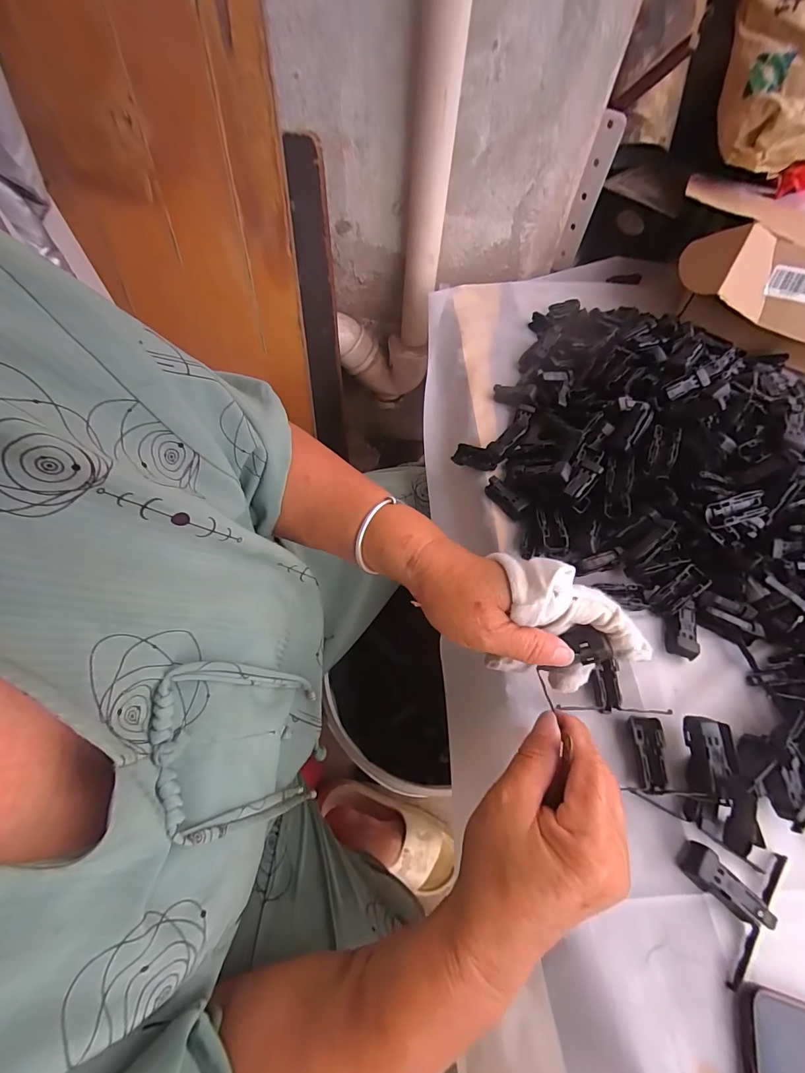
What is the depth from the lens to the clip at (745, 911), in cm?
25.9
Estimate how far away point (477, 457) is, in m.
0.432
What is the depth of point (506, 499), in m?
0.400
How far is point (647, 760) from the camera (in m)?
0.288
